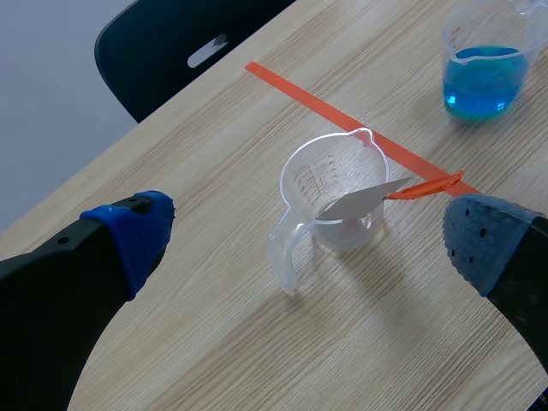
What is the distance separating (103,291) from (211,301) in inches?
11.31

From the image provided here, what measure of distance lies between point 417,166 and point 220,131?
27.7cm

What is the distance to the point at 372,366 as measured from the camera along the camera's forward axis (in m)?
0.284

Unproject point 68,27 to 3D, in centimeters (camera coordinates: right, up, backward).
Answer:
(-60.3, 53.4, -96.5)

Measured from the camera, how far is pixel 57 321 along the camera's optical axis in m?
0.070

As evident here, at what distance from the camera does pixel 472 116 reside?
1.219 ft

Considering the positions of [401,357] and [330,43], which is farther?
[330,43]

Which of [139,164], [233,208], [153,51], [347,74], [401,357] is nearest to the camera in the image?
[401,357]

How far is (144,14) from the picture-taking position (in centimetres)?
64.9

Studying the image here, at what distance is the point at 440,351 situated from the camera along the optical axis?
0.274 m

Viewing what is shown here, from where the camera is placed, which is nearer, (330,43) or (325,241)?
(325,241)

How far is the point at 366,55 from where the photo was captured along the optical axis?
0.485 meters

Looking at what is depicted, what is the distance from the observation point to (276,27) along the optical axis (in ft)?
1.935

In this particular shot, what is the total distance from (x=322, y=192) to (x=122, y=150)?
359 mm

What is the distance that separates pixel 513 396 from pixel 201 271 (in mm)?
301

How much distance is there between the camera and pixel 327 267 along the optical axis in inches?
13.40

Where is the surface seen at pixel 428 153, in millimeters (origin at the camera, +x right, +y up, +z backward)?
(168, 65, -372)
